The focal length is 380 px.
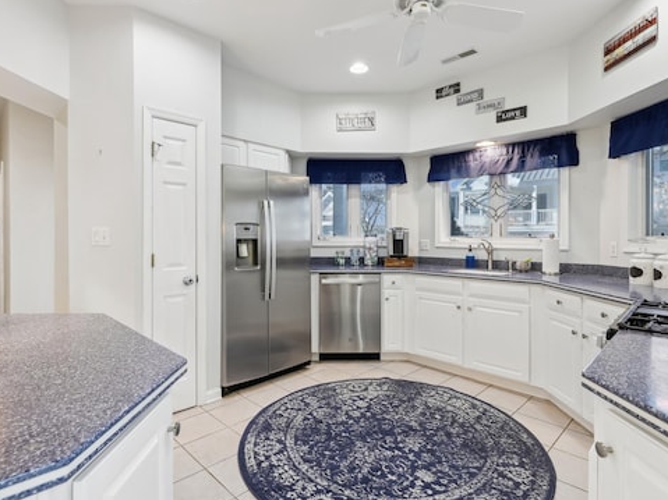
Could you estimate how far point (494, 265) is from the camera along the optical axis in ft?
12.0

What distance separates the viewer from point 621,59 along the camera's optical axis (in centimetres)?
233

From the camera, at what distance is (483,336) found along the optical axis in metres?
3.08

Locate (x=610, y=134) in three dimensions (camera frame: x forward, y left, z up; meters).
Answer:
(2.87, -2.14, 0.90)

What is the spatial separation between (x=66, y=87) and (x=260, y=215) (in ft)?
4.90

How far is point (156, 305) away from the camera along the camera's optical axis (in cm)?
255

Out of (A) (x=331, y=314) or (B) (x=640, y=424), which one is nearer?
(B) (x=640, y=424)

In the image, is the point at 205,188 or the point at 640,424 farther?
the point at 205,188

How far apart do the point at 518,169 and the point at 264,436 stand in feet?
10.0

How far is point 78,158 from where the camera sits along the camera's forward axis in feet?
7.99

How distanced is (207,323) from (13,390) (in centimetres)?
191

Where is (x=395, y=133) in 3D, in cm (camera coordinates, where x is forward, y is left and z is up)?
(391, -64, 123)

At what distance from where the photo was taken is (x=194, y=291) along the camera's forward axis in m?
2.73

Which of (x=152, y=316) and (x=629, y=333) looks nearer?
(x=629, y=333)

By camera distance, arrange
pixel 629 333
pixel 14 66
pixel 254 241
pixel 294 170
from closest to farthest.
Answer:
pixel 629 333, pixel 14 66, pixel 254 241, pixel 294 170

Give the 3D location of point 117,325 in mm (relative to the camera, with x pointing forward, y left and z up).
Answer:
(1567, 896, -312)

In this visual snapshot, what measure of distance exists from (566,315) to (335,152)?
257 centimetres

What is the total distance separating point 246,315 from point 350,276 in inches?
43.1

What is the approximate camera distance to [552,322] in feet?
8.67

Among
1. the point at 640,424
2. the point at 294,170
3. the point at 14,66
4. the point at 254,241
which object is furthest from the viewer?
the point at 294,170

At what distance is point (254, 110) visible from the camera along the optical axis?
3468 mm

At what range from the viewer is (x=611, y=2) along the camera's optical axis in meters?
2.32

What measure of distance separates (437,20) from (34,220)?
390 cm
